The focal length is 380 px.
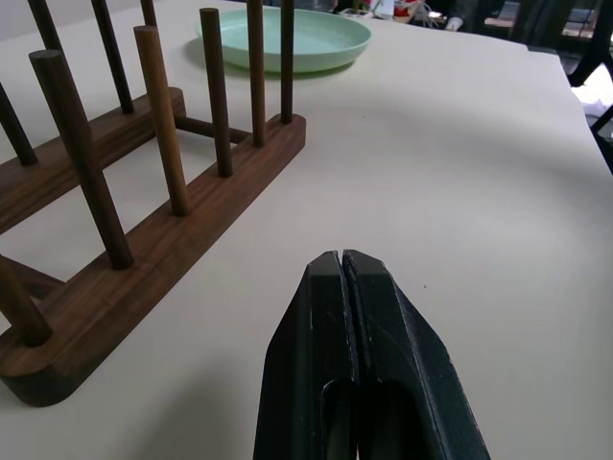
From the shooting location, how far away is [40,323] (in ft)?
0.393

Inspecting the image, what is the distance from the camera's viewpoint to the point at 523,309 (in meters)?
0.167

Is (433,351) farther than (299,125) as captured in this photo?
No

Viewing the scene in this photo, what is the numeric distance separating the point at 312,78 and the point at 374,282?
32.8cm

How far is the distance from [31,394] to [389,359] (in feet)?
0.402

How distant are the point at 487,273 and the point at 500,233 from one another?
0.116 ft

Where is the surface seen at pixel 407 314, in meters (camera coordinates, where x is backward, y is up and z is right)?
(-0.073, -0.016, 0.019)

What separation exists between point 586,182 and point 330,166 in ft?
0.574

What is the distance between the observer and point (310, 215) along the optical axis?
207mm

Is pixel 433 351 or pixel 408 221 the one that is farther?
pixel 408 221

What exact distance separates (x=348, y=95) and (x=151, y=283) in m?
0.257

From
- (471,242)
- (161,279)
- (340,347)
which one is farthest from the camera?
(471,242)

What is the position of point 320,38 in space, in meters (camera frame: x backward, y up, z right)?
(-0.451, 0.229, 0.017)

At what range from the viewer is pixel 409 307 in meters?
0.075

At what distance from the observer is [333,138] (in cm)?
27.4

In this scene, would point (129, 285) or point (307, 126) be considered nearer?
point (129, 285)

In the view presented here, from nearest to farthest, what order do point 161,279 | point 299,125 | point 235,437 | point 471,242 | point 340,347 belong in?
point 340,347, point 235,437, point 161,279, point 471,242, point 299,125

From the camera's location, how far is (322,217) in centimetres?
20.6

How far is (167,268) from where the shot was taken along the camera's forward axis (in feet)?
0.518

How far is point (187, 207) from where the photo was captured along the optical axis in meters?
0.170

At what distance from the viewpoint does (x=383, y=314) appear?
2.78 inches

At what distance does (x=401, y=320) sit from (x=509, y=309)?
0.122 m

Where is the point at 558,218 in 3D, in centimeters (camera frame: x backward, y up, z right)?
(-22.1, 0.7, 14.9)
